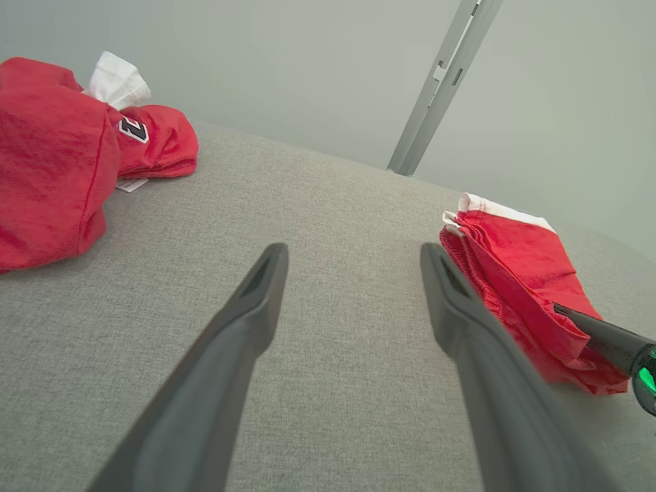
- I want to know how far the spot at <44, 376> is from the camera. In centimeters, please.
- About 17.6 cm.
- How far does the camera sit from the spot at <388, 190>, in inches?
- 17.0 in from the camera.
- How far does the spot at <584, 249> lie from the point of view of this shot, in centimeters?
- Its depth is about 49.2 cm.
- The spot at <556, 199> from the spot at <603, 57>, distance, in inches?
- Somewhere around 14.1 in.
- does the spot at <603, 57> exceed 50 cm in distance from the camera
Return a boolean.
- true
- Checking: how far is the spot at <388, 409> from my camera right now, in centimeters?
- The camera is 21.7 cm from the spot at <388, 409>.
